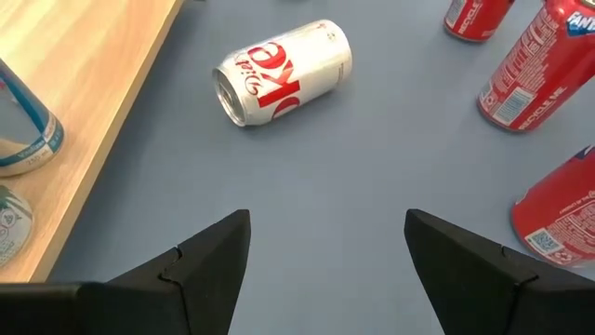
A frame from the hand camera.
Pick the nearer of point (333, 266) and point (447, 204).
Answer:
Measured from the camera, the closer of point (333, 266) and point (447, 204) is point (333, 266).
Work out which of point (113, 128) and point (408, 174) is closer to the camera.
Answer:
Between point (113, 128) and point (408, 174), the one closer to the camera is point (113, 128).
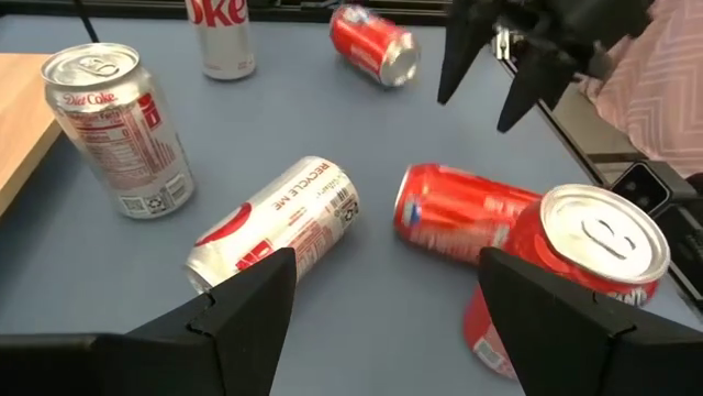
Pick the nearer of point (397, 276) and point (483, 153).
Answer:
Measured from the camera, the closer of point (397, 276) and point (483, 153) is point (397, 276).
Work out which of point (525, 352) and point (634, 176) is closer to the camera.
Answer:
Between point (525, 352) and point (634, 176), the one closer to the camera is point (525, 352).
